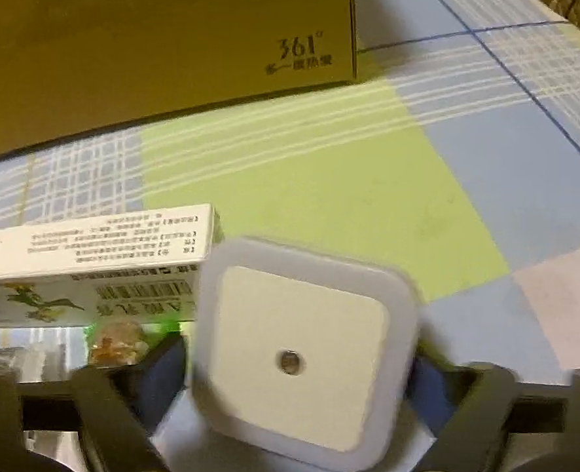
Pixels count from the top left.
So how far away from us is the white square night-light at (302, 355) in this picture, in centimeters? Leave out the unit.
12.1
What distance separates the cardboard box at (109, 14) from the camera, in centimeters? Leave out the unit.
21.1
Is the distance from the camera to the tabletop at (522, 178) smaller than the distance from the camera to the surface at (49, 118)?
yes
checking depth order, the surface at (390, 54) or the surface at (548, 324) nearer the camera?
surface at (548, 324)
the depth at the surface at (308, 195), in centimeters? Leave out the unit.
22.4
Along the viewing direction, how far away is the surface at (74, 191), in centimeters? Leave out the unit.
24.8
